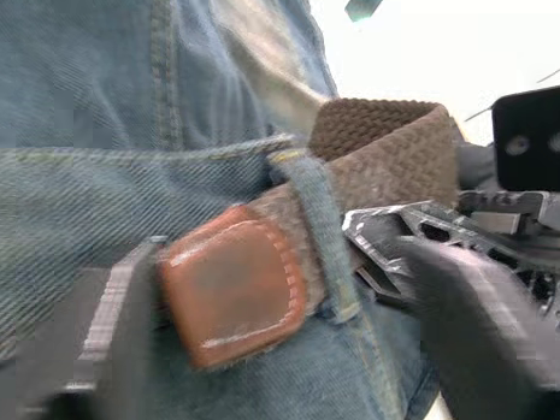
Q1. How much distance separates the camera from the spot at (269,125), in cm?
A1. 23.8

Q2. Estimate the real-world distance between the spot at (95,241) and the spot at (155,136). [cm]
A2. 6.0

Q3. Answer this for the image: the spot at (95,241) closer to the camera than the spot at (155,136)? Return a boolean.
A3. true

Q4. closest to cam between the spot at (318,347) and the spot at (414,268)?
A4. spot at (414,268)

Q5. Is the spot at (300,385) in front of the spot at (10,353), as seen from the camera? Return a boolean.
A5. false

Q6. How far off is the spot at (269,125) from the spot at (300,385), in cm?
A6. 15.0

